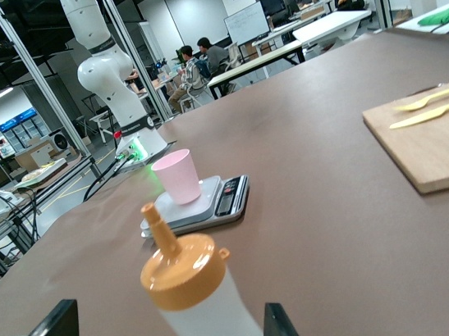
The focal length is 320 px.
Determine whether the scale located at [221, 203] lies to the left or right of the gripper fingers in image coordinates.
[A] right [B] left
A

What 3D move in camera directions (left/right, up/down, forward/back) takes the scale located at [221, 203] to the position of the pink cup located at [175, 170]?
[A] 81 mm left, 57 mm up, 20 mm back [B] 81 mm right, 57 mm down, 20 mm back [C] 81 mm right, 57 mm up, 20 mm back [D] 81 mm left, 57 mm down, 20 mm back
A

